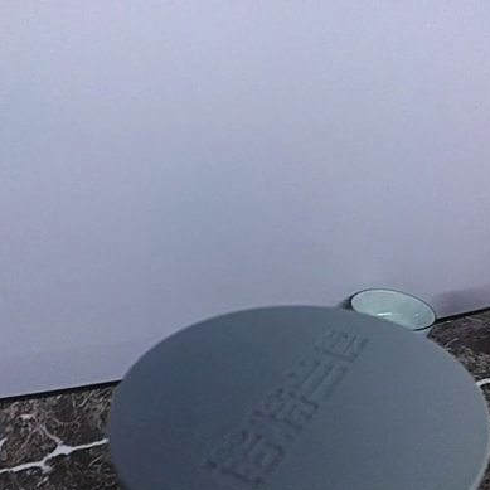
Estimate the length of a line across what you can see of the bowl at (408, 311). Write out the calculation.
True size ≈ 11.2 cm
Edge pixels: (355, 293), (435, 321)
Size in pixels = sqrt((435 - 355)^2 + (321 - 293)^2) = 85 px
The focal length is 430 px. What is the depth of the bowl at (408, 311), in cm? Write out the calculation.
Distance = focal length * true size / size in pixels = 430 * 11.2 / 85 = 56.7 cm
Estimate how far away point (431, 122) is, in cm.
52.2
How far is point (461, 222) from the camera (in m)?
0.63
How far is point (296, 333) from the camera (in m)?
0.07
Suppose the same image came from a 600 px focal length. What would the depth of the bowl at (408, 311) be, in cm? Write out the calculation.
Distance = focal length * true size / size in pixels = 600 * 11.2 / 85 = 79.1 cm
